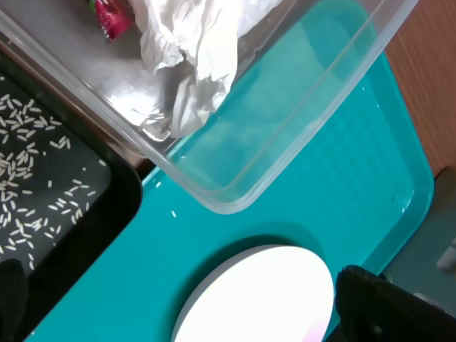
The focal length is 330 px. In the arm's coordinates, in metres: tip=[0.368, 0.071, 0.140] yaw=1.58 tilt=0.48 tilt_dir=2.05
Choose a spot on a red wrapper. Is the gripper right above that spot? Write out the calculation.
Red wrapper: at (107, 5)
Spot straight below the gripper: (90, 162)
Offset right in the picture ≈ 0.003 m
Offset up in the picture ≈ 0.092 m
Picture right, in the arm's axes = (cos(yaw), sin(yaw)) = (cos(1.58), sin(1.58)) = (-0.009, 1.000)
Picture up, in the arm's axes = (-sin(yaw), cos(yaw)) = (-1.000, -0.009)
Move = offset right * picture right + offset up * picture up = 0.003 * (-0.009, 1.000) + 0.092 * (-1.000, -0.009) = (-0.092, 0.002) m
New position = tip + move = (0.368, 0.071) + (-0.092, 0.002) = (0.276, 0.073) m
Length of the move = sqrt((-0.092)^2 + 0.002^2) = 0.092 m
Lined up (within 0.02 m)? 0.092 >= 0.02, so no
